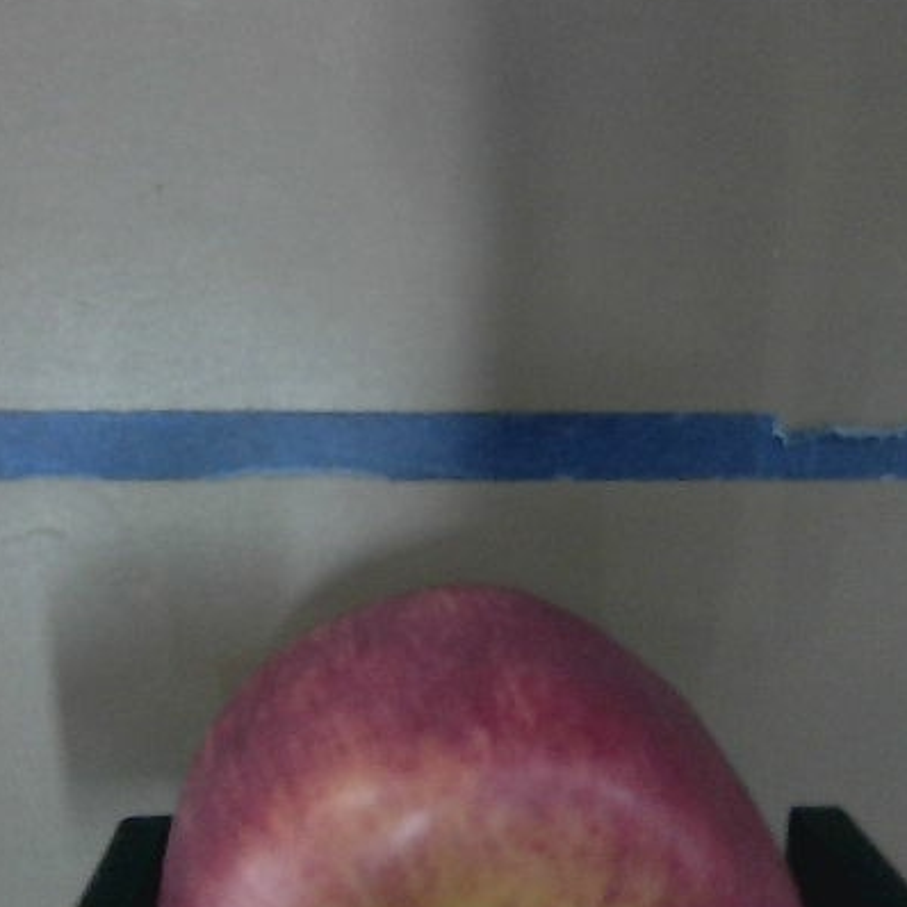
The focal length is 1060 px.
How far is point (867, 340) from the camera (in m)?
0.15
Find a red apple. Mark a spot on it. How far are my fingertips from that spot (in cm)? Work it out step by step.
Where the fingertips would meet: at (475, 841), depth ≈ 16.0 cm
Red apple: at (456, 801), depth ≈ 11.9 cm
Ahead = object depth − fingertip depth = 11.9 − 16.0 = -4.1 cm
Right of the fingertips ≈ -0.5 cm
Down from the fingertips ≈ -1.9 cm
Straight-line distance = √(ahead² + right² + down²) = √((-4.1)² + (-0.5)² + (-1.9)²) = 4.5 cm
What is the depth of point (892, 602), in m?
0.16
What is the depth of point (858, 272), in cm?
14.9
